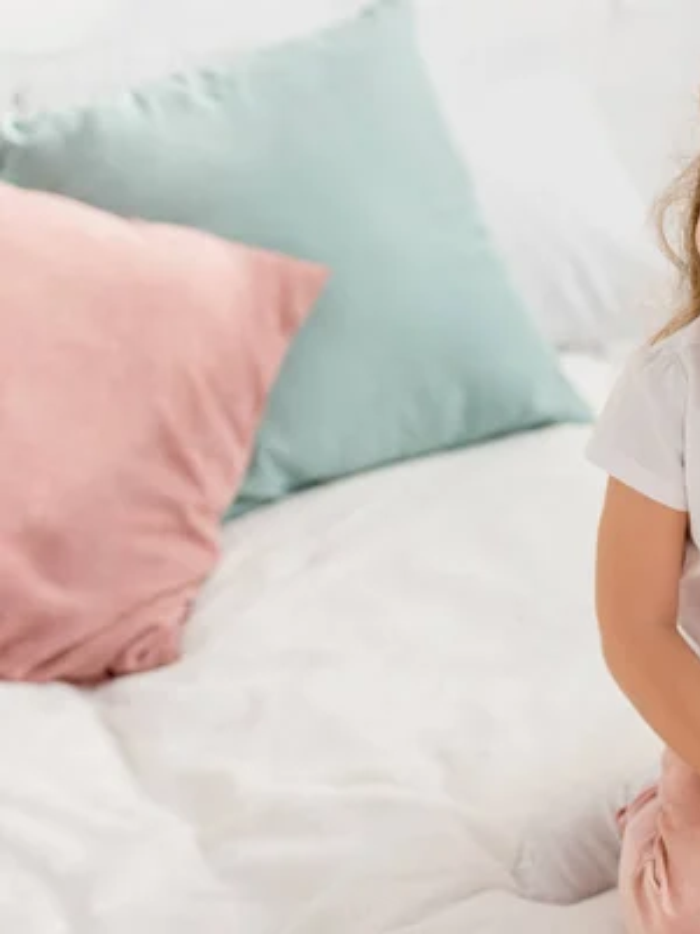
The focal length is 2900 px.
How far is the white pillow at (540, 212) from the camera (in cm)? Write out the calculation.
Opposite edges: (497, 79), (630, 346)
True span ≈ 25.5 cm
Span in pixels = √((630 - 497)² + (346 - 79)²) = 298 px
Distance = focal length · true span / span in pixels = 2900 · 25.5 / 298 = 248.2 cm
